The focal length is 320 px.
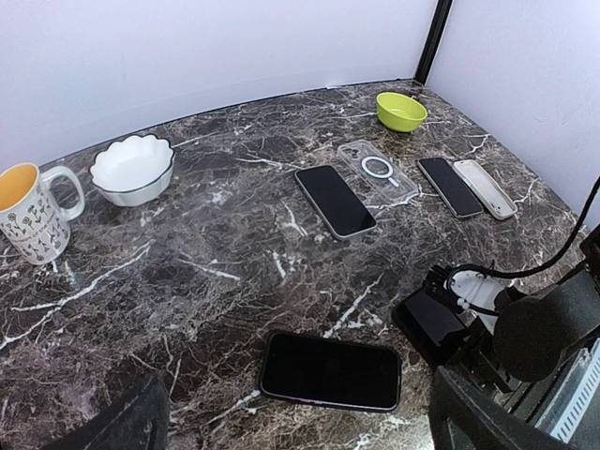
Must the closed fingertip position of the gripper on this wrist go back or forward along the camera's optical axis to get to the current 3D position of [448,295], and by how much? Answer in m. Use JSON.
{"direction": "forward", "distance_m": 0.193}

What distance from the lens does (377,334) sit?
356 millimetres

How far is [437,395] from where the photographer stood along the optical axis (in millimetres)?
86

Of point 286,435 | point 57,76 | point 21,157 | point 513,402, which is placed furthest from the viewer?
point 21,157

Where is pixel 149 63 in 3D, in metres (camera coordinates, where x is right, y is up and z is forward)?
(-0.266, 0.303, 0.506)

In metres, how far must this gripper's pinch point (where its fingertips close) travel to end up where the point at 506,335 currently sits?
0.173

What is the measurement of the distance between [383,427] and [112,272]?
372mm

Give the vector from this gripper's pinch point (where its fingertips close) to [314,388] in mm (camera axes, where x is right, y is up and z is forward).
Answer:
(20, -111, 207)

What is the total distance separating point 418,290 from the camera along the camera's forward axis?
390 mm

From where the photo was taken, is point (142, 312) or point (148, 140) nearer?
point (142, 312)

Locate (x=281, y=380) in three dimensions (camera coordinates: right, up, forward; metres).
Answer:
(-0.011, -0.156, 0.302)

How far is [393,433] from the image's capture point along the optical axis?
0.280 meters

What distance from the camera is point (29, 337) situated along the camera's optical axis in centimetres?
29.2

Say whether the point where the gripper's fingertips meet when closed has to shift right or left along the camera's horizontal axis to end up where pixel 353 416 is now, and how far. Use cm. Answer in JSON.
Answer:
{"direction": "right", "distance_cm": 6.2}

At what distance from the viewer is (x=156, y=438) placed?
0.079 metres

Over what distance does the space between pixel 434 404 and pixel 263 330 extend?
27.8cm

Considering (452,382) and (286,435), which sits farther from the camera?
(286,435)

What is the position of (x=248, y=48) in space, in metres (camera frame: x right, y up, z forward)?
(-0.090, 0.368, 0.592)

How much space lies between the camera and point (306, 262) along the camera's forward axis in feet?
1.349

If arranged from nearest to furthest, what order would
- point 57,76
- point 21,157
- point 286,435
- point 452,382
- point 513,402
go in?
1. point 452,382
2. point 286,435
3. point 513,402
4. point 57,76
5. point 21,157

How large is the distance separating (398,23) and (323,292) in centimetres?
75.8

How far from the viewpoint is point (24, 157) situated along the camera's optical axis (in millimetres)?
472

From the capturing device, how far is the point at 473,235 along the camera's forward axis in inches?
18.58

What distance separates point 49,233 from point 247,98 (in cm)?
50.5

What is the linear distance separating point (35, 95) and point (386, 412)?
2.344 feet

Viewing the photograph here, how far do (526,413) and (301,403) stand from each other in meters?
0.298

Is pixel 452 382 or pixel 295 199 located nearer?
pixel 452 382
